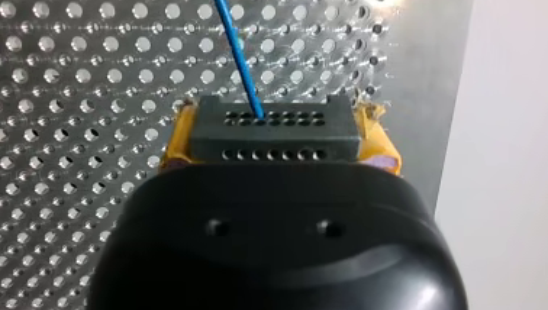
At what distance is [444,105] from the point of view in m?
0.312

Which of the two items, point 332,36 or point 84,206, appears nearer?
point 332,36

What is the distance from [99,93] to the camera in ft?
0.942

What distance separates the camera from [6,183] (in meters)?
0.302

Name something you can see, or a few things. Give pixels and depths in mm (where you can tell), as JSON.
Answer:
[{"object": "dark grey rectangular connector", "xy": [273, 145], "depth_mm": 109}, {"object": "thin blue cable", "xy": [237, 47]}, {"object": "perforated metal table", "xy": [63, 126], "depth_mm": 292}]

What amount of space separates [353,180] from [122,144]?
24.9 centimetres

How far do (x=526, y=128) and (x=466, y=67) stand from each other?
73 millimetres

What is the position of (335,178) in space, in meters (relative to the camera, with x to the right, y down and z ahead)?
(0.012, 0.005, 0.082)

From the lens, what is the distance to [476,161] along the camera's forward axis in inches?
13.30

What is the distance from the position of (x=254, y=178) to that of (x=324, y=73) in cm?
22.7

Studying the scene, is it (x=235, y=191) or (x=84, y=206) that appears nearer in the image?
(x=235, y=191)

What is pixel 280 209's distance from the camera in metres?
0.074

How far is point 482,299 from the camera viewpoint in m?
0.389

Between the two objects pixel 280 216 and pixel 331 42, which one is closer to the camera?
pixel 280 216

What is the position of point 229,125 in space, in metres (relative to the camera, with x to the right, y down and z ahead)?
(-0.012, -0.008, 0.115)

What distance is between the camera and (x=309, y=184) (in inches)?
3.17

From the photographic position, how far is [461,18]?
0.290 meters
